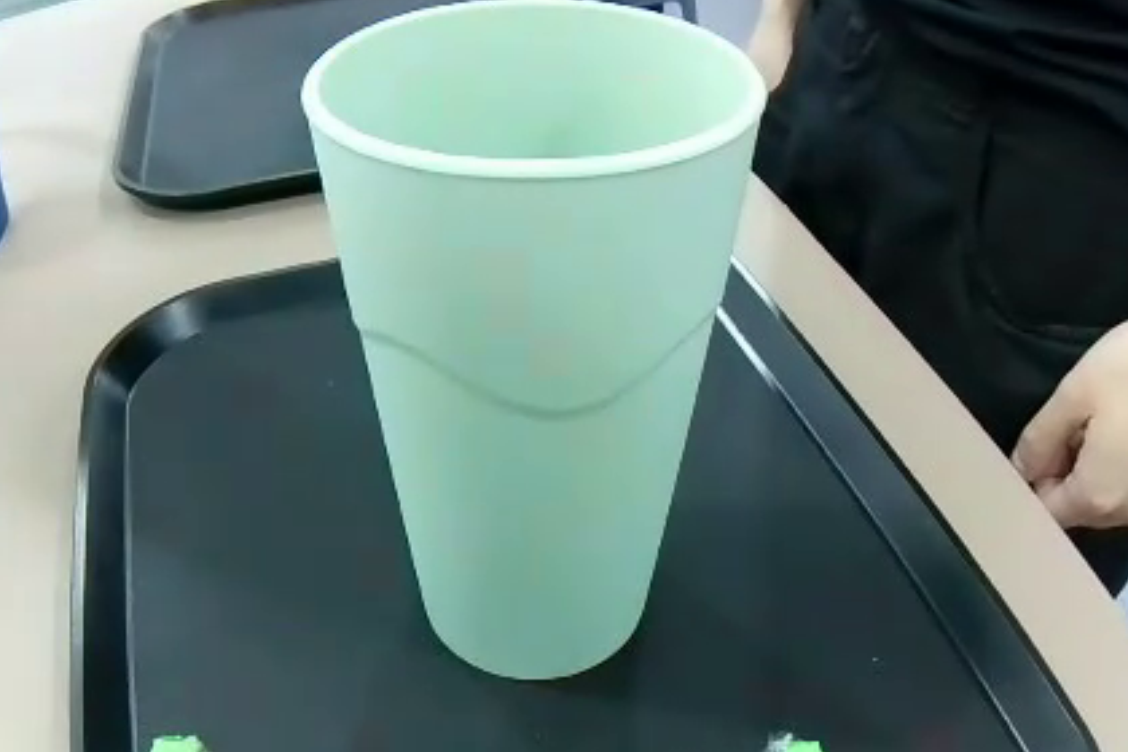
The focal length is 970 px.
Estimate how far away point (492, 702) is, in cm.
26.5
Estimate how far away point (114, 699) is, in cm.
26.2
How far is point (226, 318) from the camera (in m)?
0.393
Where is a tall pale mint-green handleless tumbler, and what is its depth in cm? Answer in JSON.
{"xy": [514, 194], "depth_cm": 14.8}
